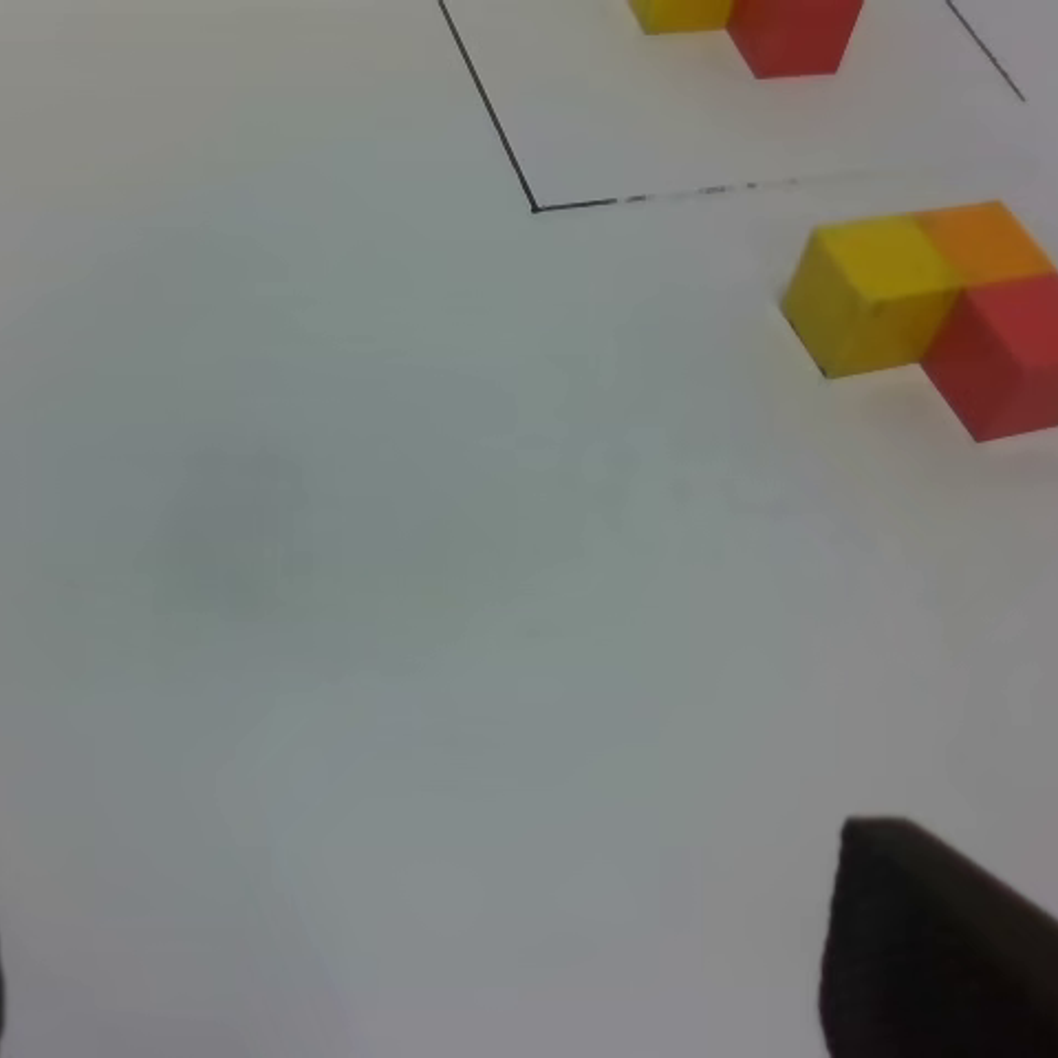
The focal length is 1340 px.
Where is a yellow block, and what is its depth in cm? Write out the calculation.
Position in the image: (873, 292)
Opposite edges: (783, 309), (959, 280)
Size in the image = √((959 - 783)² + (309 - 280)²) = 178 px
Real size ≈ 6.2 cm
Depth = focal length × real size / size in the image = 1340 × 6.2 / 178 = 46.7 cm
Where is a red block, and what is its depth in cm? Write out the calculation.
Position in the image: (1006, 353)
Opposite edges: (994, 284), (1019, 432)
Size in the image = √((1019 - 994)² + (432 - 284)²) = 150 px
Real size ≈ 5.1 cm
Depth = focal length × real size / size in the image = 1340 × 5.1 / 150 = 45.6 cm
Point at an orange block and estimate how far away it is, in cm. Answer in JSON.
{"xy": [981, 241], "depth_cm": 47.6}
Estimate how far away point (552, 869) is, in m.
0.372
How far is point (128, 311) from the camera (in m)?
0.491
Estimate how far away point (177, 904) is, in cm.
36.2
